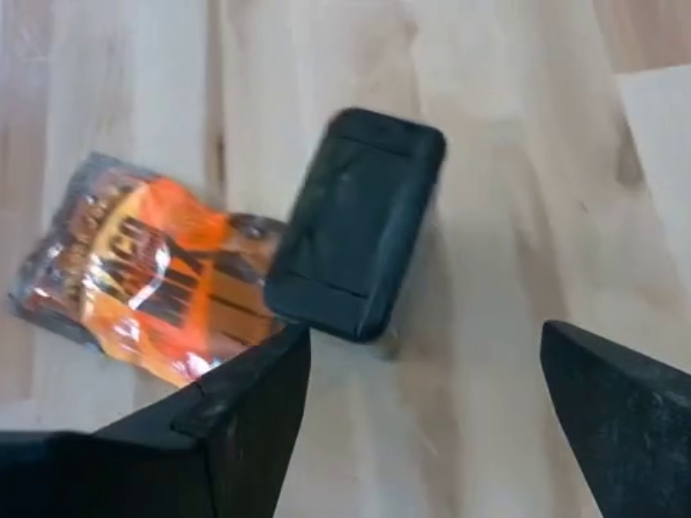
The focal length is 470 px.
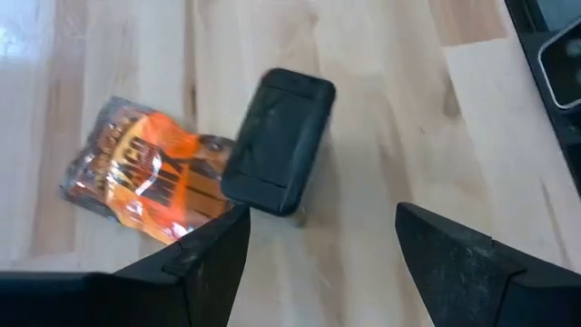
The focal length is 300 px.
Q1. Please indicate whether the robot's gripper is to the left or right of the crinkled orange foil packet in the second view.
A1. Right.

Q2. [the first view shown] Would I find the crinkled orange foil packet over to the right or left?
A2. Left.

